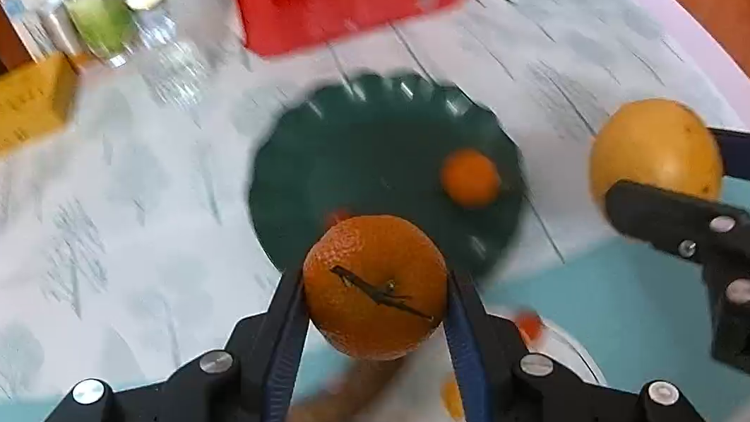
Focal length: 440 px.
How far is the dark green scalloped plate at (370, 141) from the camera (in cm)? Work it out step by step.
Physical size ≈ 23.9 cm
Opposite edges: (254, 167), (523, 180)
Apparent size = √((523 - 254)² + (180 - 167)²) = 269 px
Distance from the camera = focal length · physical size / apparent size = 440 · 23.9 / 269 = 39.1 cm
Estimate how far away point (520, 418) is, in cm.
6.4
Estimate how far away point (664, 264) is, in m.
0.34
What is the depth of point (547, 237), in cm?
36.2
